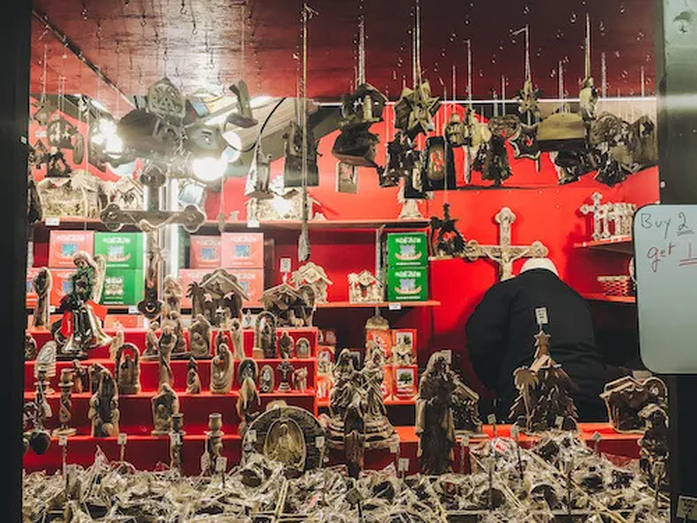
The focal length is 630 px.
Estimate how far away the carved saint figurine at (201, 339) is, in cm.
348.8
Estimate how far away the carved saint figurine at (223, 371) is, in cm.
336.1
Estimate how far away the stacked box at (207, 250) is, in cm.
475.8
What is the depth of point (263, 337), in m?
3.57
